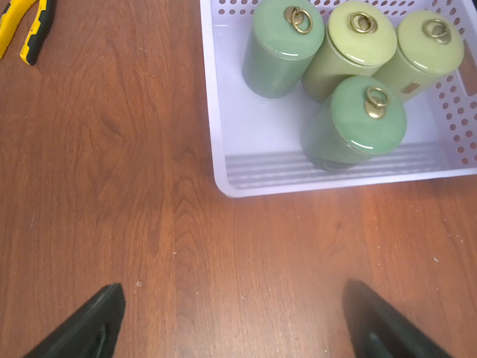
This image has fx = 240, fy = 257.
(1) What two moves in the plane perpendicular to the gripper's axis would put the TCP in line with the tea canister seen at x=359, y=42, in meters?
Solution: It's 0.131 m right and 0.074 m up in the gripper's frame.
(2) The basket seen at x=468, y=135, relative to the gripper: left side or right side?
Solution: I'm going with right.
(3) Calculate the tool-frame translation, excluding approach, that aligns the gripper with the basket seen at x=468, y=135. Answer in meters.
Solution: To line the gripper up with the basket seen at x=468, y=135 in its own frame, it should move 0.299 m right and 0.028 m down.
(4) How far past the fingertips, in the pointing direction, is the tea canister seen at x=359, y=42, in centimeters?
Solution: Approx. 21.2 cm.
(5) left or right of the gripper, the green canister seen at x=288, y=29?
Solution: Right for the green canister seen at x=288, y=29.
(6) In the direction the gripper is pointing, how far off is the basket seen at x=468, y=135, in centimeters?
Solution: Close to 22.0 cm.
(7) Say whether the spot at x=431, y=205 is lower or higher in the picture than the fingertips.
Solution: In the picture, the spot at x=431, y=205 appears higher than the fingertips.
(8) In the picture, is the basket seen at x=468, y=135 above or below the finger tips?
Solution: In the picture, the basket seen at x=468, y=135 is above the finger tips.
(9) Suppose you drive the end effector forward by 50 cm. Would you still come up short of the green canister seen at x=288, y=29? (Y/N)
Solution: N
